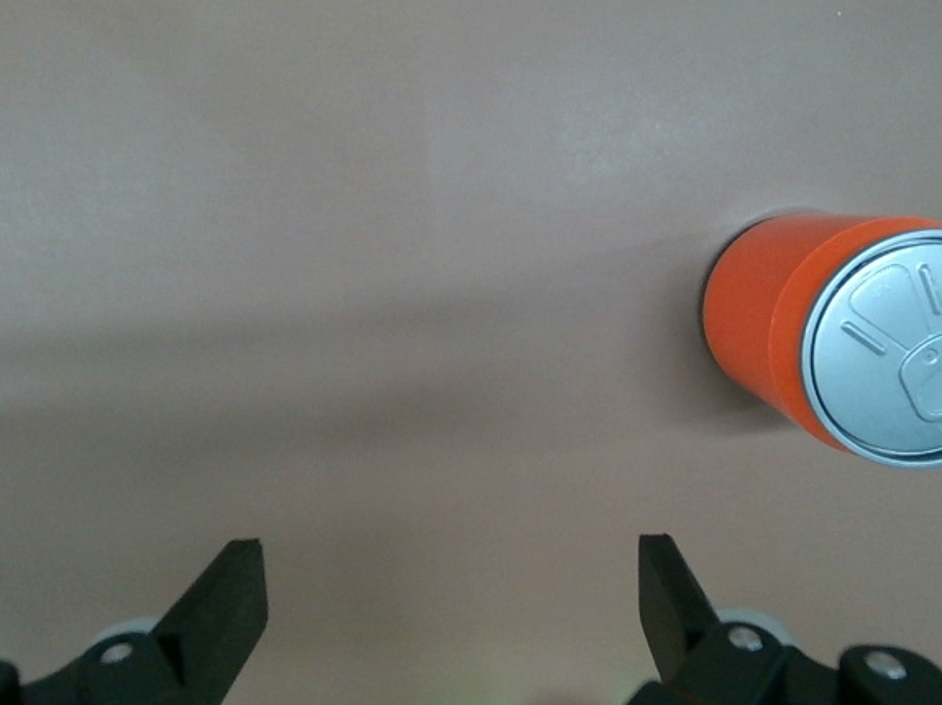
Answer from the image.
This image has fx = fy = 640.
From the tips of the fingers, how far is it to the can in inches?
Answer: approx. 14.5 inches
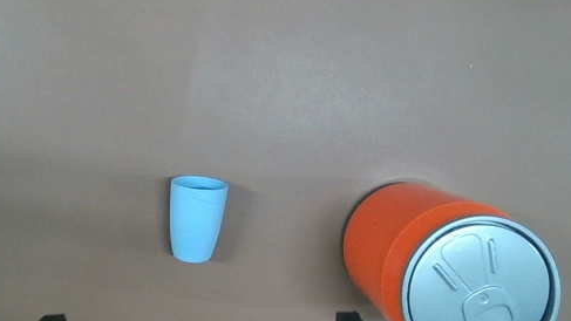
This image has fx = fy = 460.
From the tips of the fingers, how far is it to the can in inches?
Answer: approx. 15.1 inches
